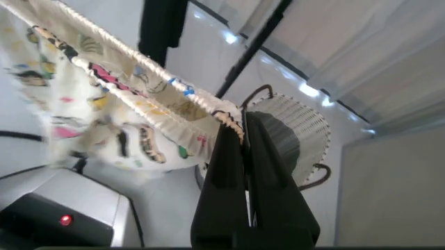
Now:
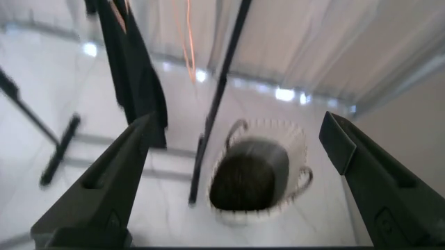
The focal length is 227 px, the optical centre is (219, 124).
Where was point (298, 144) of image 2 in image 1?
[317, 139]
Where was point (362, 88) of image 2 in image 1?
[390, 113]
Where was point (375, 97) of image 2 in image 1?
[400, 127]
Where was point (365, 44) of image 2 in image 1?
[417, 65]
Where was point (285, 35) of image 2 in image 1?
[337, 24]
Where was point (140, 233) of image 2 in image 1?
[109, 173]
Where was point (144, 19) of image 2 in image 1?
out of view
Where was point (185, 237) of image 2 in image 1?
[157, 195]
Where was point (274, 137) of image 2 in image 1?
[292, 122]
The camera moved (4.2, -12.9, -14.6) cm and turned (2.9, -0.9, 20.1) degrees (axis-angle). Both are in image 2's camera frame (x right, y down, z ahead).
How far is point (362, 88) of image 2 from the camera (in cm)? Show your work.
In image 1: (390, 113)
Lens distortion: small
With the camera's turn undone = (390, 113) rotated by (-2.9, 0.9, -20.1) degrees = (382, 65)
Shift in y = 65 - 88 = -23 px
Pixels from centre = 65 - 124 = -59 px
Depth = (focal length * move down - pixels from centre * move ahead) / shift = (227 * (-12.9) - (-59) * (-14.6)) / (-23) = (-2928.3 - 861.4) / (-23) = -3789.7 / (-23) = 164.8 cm
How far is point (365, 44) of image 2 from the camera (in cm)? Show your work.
In image 1: (417, 65)
Lens distortion: too large to triangulate
Estimated depth: about 137.7 cm
